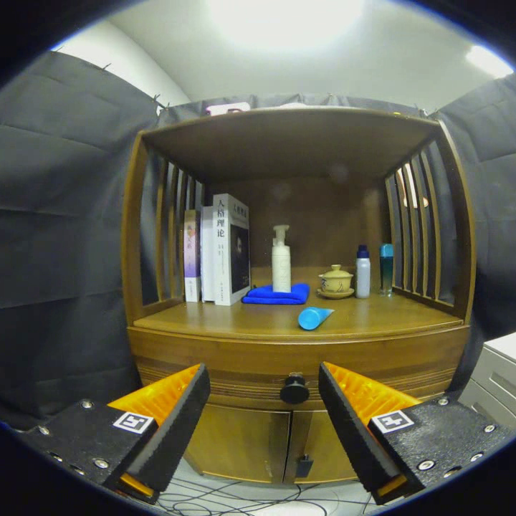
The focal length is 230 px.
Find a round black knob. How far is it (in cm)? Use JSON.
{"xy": [294, 393], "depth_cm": 23.6}
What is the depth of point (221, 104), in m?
1.174
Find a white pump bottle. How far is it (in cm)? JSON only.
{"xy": [281, 249], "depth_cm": 53.9}
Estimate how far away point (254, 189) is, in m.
0.643
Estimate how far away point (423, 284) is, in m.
0.399
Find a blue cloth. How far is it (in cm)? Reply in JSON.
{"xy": [261, 296], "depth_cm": 50.2}
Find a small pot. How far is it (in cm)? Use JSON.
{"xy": [335, 278], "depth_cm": 51.1}
